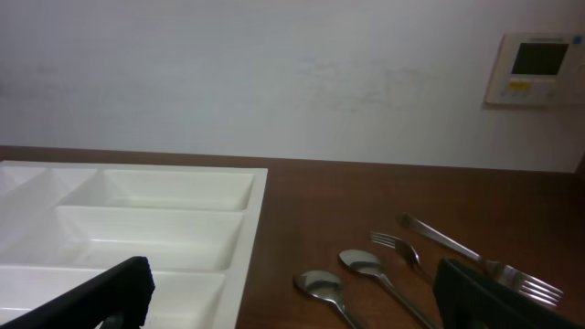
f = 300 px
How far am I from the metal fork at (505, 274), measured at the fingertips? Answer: 37.3 cm
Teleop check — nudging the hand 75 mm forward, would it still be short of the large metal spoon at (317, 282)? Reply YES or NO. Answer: YES
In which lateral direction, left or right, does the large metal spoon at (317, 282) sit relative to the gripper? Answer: right
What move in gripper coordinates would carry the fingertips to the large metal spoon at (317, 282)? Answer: 3.0 cm right, then 18.7 cm down, then 17.4 cm forward
